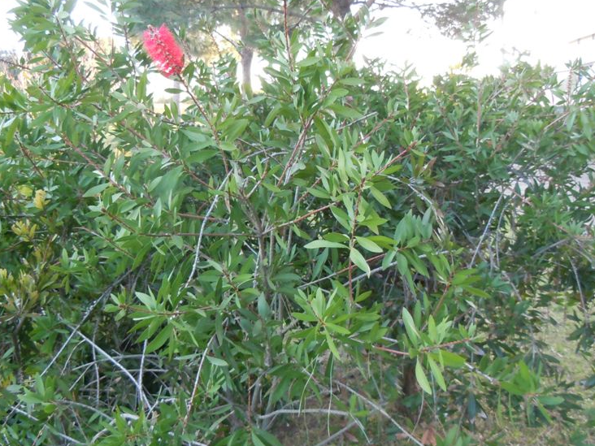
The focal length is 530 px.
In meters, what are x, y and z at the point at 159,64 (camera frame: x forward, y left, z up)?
(1.09, 0.29, 0.33)

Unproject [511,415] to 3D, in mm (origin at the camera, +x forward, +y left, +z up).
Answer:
(1654, -661, -595)

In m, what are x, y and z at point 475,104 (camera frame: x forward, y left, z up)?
(2.13, -0.71, 0.47)

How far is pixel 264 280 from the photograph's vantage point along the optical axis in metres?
1.22

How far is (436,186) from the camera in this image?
1875 millimetres

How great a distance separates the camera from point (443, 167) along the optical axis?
2.12 m

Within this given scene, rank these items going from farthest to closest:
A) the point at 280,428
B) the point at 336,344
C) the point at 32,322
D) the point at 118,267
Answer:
the point at 280,428, the point at 32,322, the point at 118,267, the point at 336,344

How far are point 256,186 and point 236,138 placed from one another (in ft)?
0.42

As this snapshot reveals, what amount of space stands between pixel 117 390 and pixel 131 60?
3.46 feet

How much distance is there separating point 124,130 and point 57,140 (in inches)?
11.3

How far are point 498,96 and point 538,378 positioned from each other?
1315 mm

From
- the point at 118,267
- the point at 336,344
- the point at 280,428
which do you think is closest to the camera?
the point at 336,344

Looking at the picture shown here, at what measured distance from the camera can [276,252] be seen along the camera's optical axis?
133 centimetres

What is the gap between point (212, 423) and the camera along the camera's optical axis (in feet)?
4.30

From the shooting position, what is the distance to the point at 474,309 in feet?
4.99

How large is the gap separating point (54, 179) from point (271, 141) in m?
0.85

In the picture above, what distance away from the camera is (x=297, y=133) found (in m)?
1.24

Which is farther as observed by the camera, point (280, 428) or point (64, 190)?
point (280, 428)

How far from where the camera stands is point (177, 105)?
49.9 inches

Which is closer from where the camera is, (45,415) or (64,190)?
(45,415)

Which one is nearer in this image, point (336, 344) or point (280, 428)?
point (336, 344)

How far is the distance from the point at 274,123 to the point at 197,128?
0.84 feet

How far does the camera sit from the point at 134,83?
127 centimetres
